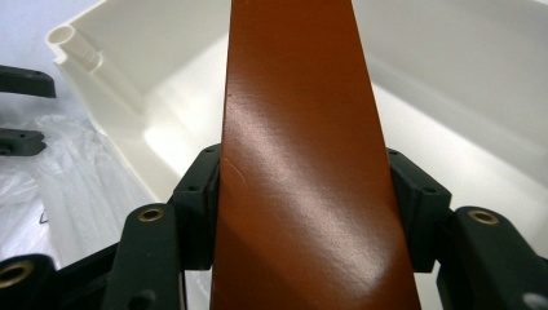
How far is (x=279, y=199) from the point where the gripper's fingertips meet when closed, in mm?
34

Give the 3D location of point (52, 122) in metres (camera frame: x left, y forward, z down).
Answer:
(0.194, 0.245, -0.029)

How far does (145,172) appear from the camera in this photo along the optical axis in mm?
191

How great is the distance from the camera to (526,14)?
14.4 cm

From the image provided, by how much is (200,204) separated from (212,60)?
0.212 meters

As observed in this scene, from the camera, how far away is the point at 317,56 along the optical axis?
100 mm

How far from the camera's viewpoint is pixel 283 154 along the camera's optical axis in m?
0.085

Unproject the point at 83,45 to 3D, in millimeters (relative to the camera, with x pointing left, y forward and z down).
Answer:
(124, 181, -71)

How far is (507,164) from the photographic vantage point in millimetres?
181

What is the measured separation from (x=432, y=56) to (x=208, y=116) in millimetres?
170

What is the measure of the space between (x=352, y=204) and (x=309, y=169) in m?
0.016

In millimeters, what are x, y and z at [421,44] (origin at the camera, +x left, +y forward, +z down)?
(-103, 194, -77)

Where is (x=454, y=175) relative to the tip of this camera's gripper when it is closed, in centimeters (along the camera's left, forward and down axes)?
(-10.9, 6.9, 0.7)

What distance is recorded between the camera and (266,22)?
4.40 inches

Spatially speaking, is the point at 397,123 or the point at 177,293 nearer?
the point at 177,293

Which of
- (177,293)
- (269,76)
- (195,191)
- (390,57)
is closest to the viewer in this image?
(177,293)

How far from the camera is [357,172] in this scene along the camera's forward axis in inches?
3.28

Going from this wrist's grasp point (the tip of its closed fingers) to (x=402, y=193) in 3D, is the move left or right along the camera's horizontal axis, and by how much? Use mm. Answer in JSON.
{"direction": "right", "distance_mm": 27}

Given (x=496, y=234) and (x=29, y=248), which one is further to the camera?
(x=29, y=248)

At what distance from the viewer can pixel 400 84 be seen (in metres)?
0.217

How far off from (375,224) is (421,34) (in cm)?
16.7

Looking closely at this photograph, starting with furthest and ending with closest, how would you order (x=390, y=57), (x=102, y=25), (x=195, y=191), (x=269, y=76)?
(x=390, y=57) → (x=102, y=25) → (x=269, y=76) → (x=195, y=191)

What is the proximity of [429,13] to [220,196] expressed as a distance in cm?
18.1

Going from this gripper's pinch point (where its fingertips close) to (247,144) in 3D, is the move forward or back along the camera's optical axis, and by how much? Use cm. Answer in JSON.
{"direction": "back", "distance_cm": 2.6}

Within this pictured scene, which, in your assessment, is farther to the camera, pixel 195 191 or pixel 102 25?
pixel 102 25

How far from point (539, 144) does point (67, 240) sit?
318 mm

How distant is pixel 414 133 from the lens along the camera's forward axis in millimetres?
198
